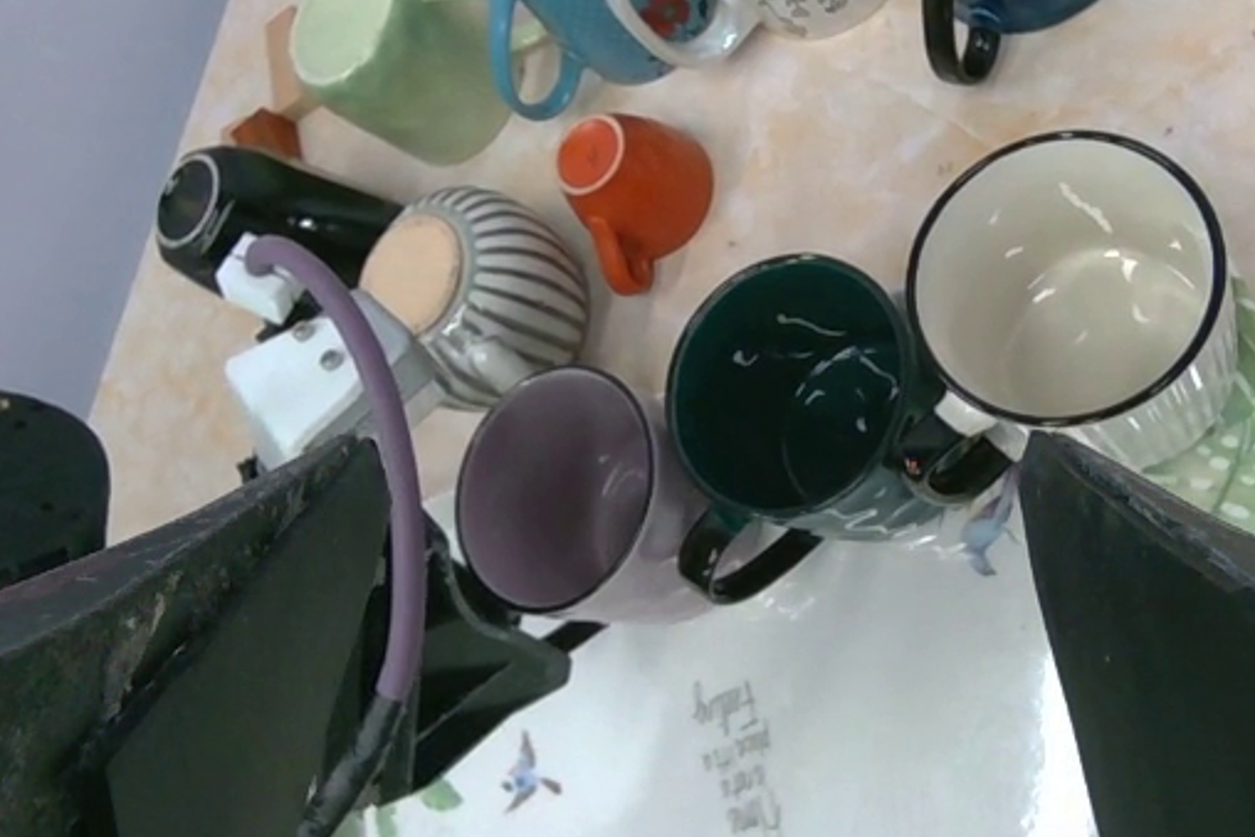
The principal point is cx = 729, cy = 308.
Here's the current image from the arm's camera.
Output the position of the green mug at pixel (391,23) relative to the camera: x, y, z in cm, axes x right, y down, z forward.
(-16.1, -13.6, 50.7)
Measured from the camera, what are the coordinates of the orange cup along x right, y down, z forward? Please use cm.
(-4.2, -6.2, 46.1)
